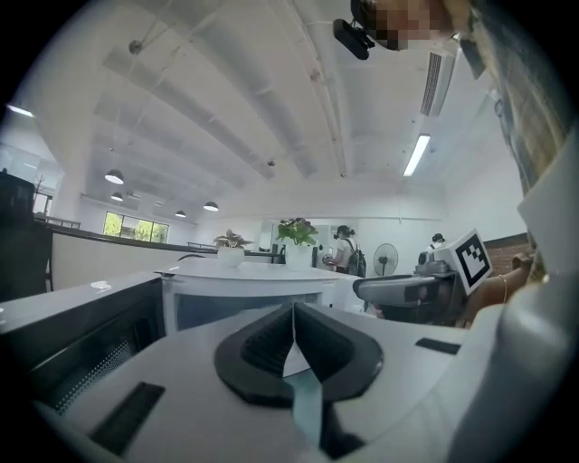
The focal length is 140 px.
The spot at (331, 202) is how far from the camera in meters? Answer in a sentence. I'd estimate 3.86 metres.
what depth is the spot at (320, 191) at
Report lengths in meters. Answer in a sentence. The depth is 4.03 metres.
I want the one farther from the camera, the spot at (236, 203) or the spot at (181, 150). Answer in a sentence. The spot at (236, 203) is deeper.
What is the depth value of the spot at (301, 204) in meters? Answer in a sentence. Its depth is about 4.20 metres.
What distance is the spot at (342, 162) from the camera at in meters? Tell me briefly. Approximately 3.05 metres.
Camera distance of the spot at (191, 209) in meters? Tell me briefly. 5.07 metres.
